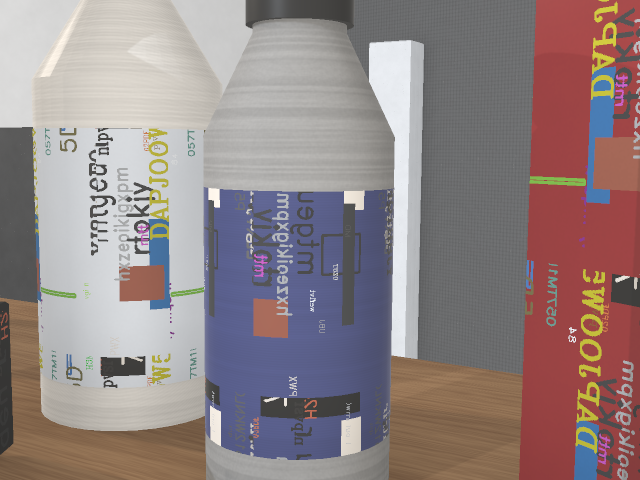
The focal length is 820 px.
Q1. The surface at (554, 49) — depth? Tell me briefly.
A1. 20.9 cm.

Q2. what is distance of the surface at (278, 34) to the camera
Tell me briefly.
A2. Approximately 21.3 cm.

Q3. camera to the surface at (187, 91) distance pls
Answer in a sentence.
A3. I'd say 27.4 cm.

